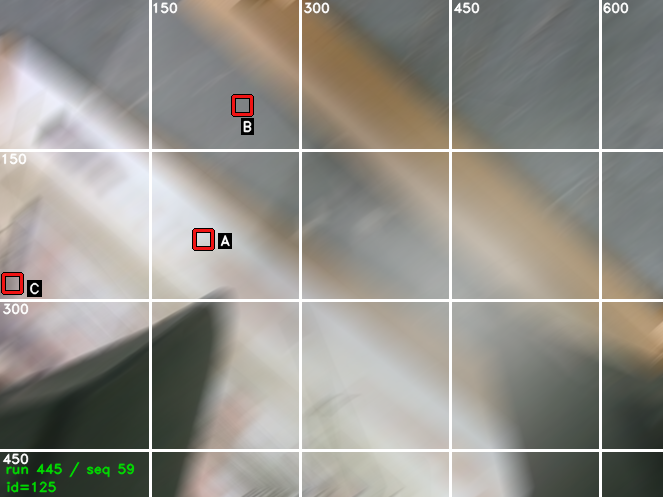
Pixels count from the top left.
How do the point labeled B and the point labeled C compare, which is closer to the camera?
The point labeled B

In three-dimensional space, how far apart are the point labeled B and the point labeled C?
Around 176 mm

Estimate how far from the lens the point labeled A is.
Around 187 mm

